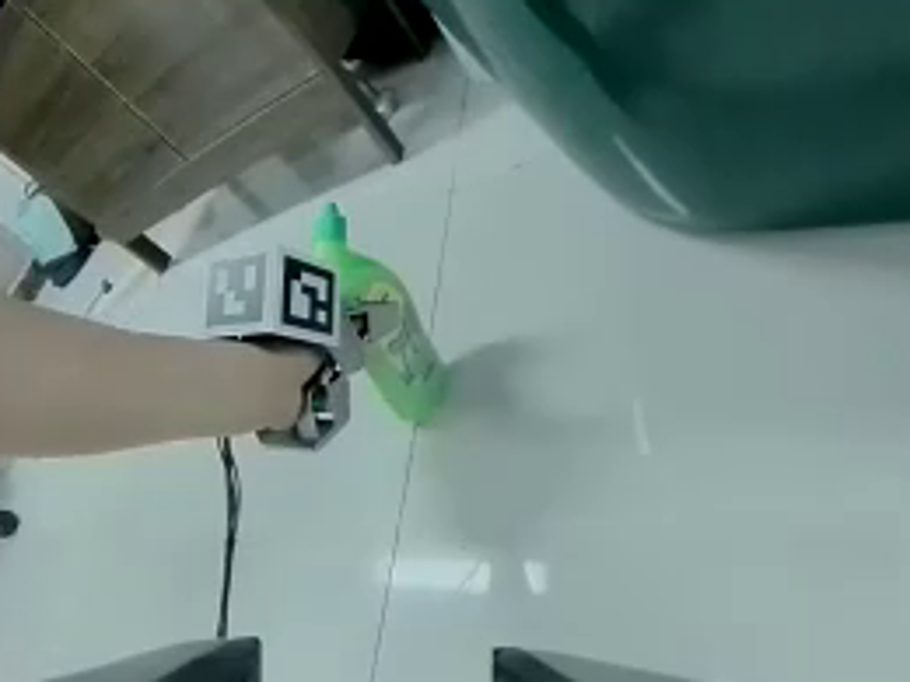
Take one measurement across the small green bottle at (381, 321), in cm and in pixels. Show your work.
Real size ≈ 24.0 cm
Opposite edges: (323, 204), (430, 417)
Apparent size = √((430 − 323)² + (417 − 204)²) = 238 px
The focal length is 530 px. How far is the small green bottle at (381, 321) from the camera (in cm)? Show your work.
Distance from the camera = focal length × real size / apparent size = 530 × 24.0 / 238 = 53.4 cm
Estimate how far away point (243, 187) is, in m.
1.29
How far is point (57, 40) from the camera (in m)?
0.73
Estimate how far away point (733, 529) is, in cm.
35.1
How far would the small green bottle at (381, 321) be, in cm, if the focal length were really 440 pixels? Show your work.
Distance from the camera = focal length × real size / apparent size = 440 × 24.0 / 238 = 44.4 cm
